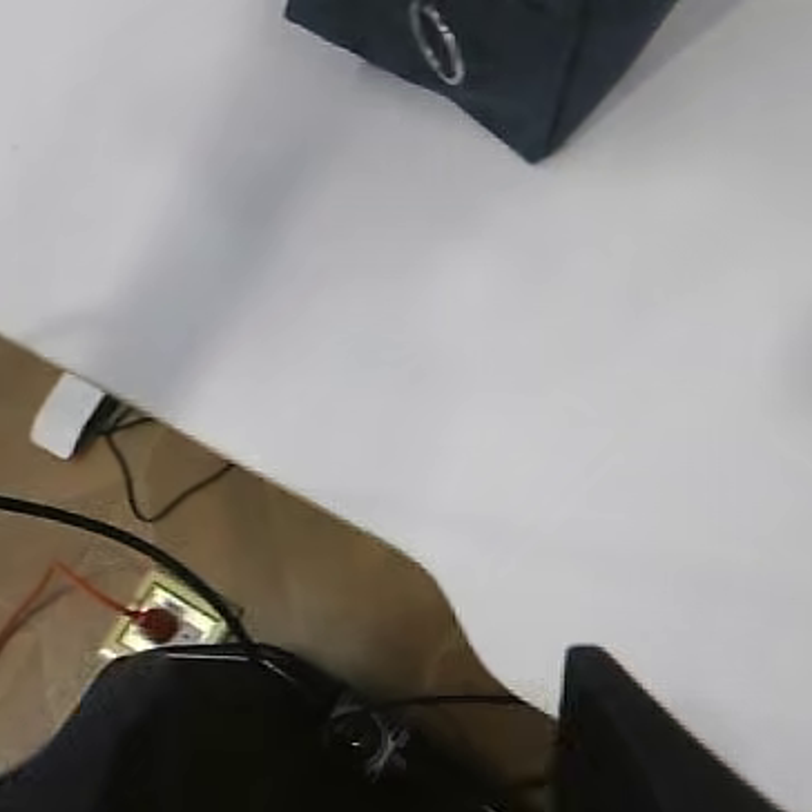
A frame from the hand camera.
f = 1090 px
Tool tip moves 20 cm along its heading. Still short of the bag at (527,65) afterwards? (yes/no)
Yes.

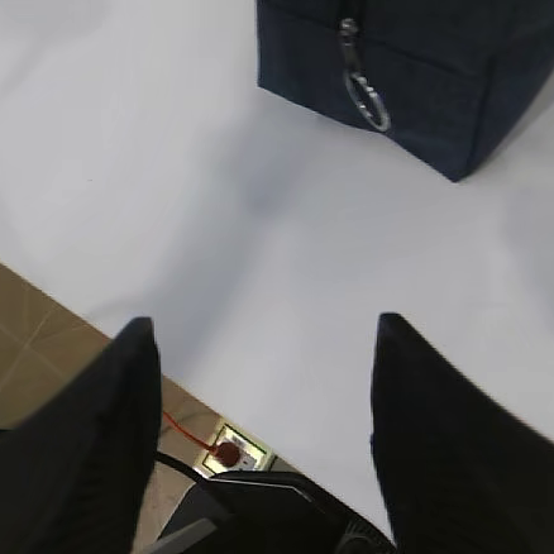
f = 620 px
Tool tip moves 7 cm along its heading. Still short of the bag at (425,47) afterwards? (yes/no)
Yes.

